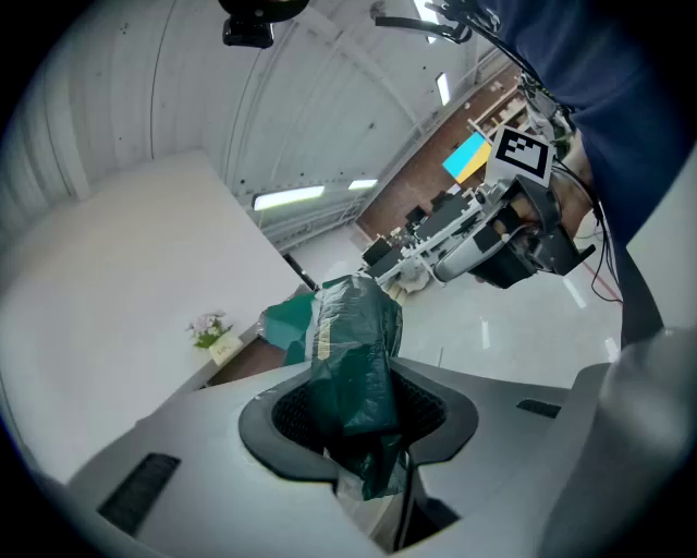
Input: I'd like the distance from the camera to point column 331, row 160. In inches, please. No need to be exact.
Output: around 102 in
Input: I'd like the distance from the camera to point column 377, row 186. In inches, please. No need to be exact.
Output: around 190 in
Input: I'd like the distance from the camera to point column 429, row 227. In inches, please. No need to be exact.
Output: around 85 in
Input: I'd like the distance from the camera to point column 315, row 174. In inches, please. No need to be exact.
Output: around 103 in
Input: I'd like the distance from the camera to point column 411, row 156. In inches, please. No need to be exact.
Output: around 158 in
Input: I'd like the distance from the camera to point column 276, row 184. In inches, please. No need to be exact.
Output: around 84 in
